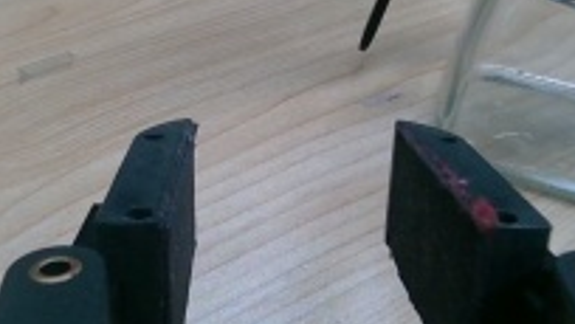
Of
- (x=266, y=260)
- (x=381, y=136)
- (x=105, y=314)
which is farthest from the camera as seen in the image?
(x=381, y=136)

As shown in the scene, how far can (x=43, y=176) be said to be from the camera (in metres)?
0.183

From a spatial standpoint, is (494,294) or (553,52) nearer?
(494,294)

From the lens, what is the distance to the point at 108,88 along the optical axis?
21.6 cm

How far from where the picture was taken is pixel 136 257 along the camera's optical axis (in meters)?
0.074

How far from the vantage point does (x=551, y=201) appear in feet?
0.671

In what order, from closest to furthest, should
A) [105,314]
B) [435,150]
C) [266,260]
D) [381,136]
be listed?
1. [105,314]
2. [435,150]
3. [266,260]
4. [381,136]

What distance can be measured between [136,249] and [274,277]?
9.7 centimetres

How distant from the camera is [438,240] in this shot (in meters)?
0.085

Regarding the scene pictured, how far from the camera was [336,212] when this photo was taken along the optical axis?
0.618 ft

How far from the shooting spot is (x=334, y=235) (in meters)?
0.182

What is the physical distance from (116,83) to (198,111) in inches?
1.33

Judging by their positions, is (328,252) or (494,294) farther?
(328,252)

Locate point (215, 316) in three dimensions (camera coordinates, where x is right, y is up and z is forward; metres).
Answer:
(-0.019, -0.040, 0.157)

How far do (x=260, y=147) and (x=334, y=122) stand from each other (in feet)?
0.099

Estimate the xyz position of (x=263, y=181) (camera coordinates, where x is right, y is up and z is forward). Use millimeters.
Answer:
(-8, -6, 193)

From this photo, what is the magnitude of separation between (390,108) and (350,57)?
34 mm

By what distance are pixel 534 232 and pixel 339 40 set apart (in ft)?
0.635

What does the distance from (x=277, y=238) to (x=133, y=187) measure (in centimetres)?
10.0

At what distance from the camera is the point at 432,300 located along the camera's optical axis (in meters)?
0.088

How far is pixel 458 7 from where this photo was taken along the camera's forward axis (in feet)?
0.951

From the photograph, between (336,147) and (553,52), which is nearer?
(553,52)

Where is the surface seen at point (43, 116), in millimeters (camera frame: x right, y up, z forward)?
(-84, 15, 201)
